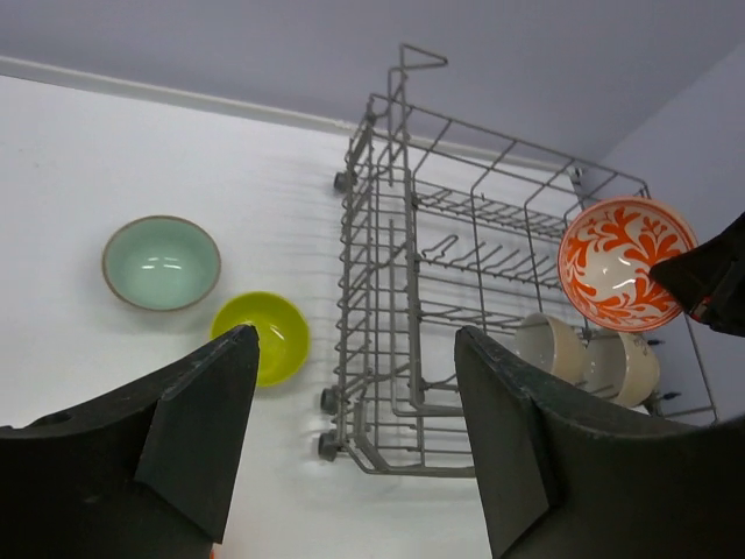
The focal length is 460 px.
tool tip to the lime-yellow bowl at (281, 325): 42.7 centimeters
